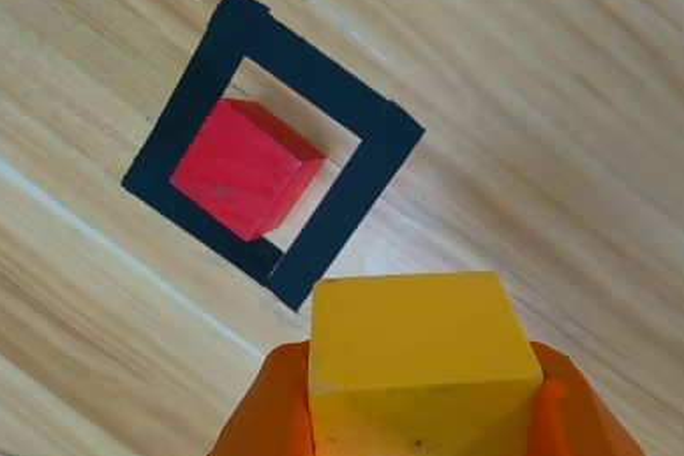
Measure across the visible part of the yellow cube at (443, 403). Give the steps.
Physical size ≈ 4.1 cm
Edge pixels: (311, 408), (533, 401)
Size in pixels = √((533 - 311)² + (408 - 401)²) = 222 px
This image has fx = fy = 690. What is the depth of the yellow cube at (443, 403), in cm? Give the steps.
Depth = focal length × physical size / size in pixels = 690 × 4.1 / 222 = 12.7 cm
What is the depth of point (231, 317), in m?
0.332
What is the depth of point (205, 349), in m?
0.339
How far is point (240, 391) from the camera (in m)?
0.342
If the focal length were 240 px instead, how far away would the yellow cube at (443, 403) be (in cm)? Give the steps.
Depth = focal length × physical size / size in pixels = 240 × 4.1 / 222 = 4.4 cm
